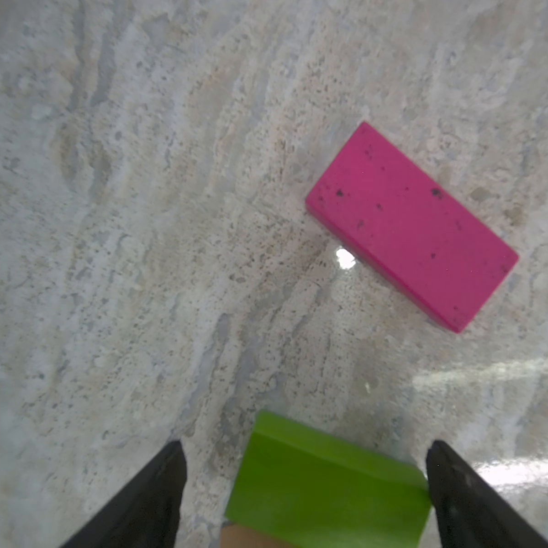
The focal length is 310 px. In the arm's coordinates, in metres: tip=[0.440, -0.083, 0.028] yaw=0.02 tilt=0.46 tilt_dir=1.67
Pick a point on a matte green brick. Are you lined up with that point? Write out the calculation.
Matte green brick: pixel (328, 483)
Where the gripper would land: (308, 452)
Offset right in the picture ≈ 0.006 m
Offset up in the picture ≈ -0.006 m
Picture right, in the arm's axes = (cos(yaw), sin(yaw)) = (cos(0.02), sin(0.02)) = (1.000, 0.020)
Picture up, in the arm's axes = (-sin(yaw), cos(yaw)) = (-0.020, 1.000)
Move = offset right · picture right + offset up · picture up = 0.006 · (1.000, 0.020) + (-0.006) · (-0.020, 1.000) = (0.006, -0.006) m
New position = tip + move = (0.440, -0.083) + (0.006, -0.006) = (0.446, -0.089) m
Distance to move = √(0.006² + (-0.006)²) = 0.008 m
Lined up (within 0.02 m)? 0.008 < 0.02, so yes
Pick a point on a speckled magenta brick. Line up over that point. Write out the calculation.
Speckled magenta brick: pixel (412, 227)
Where the gripper would land: (308, 452)
Offset right in the picture ≈ 0.031 m
Offset up in the picture ≈ 0.064 m
Picture right, in the arm's axes = (cos(yaw), sin(yaw)) = (cos(0.02), sin(0.02)) = (1.000, 0.020)
Picture up, in the arm's axes = (-sin(yaw), cos(yaw)) = (-0.020, 1.000)
Move = offset right · picture right + offset up · picture up = 0.031 · (1.000, 0.020) + 0.064 · (-0.020, 1.000) = (0.030, 0.065) m
New position = tip + move = (0.440, -0.083) + (0.030, 0.065) = (0.470, -0.018) m
Distance to move = √(0.030² + 0.065²) = 0.072 m
Lined up already (within 0.02 m)? 0.072 ≥ 0.02, so no
